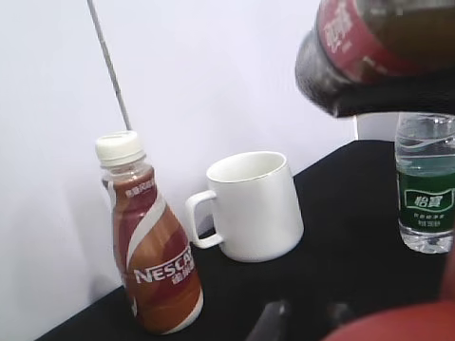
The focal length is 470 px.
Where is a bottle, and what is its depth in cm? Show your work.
Pixel: (151, 249)
Edges: (118, 132), (174, 331)
Size in the image = sqrt((174 - 118)^2 + (331 - 132)^2) = 207 px
Physical size ≈ 16.0 cm
Distance from the camera = focal length * physical size / size in the image = 470 * 16.0 / 207 = 36.3 cm
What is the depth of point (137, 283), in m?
0.36
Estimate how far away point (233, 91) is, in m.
0.54
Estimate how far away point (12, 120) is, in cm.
36.4
